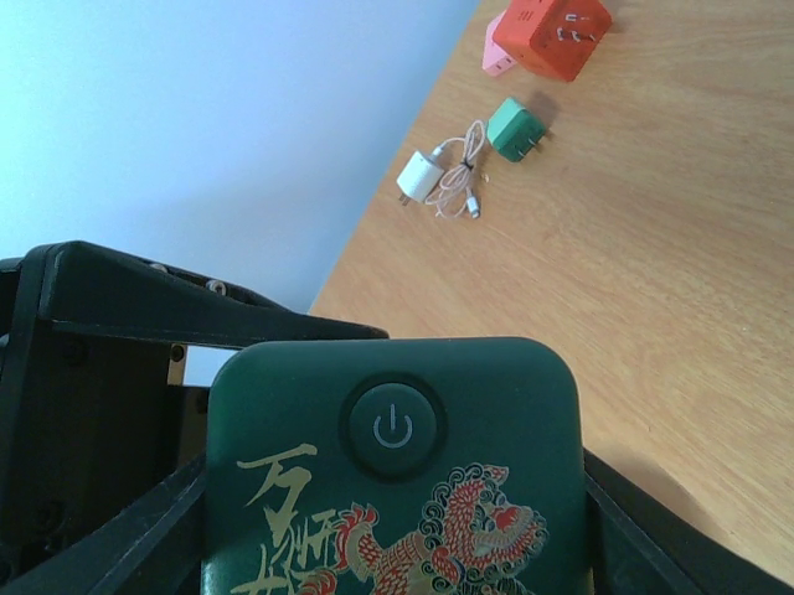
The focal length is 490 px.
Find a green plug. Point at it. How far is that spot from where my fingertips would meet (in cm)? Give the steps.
Where the fingertips would meet: at (396, 466), depth ~ 9.5 cm
Green plug: at (516, 130), depth ~ 41.6 cm
Ahead = object depth - fingertip depth = 41.6 - 9.5 = 32.1 cm
Right of the fingertips ~ 10.5 cm
Down from the fingertips ~ -17.3 cm
Distance = sqrt(ahead**2 + right**2 + down**2) = sqrt(32.1**2 + 10.5**2 + (-17.3)**2) = 37.9 cm
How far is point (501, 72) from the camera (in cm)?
49.8
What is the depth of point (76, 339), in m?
0.124
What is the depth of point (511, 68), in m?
0.488
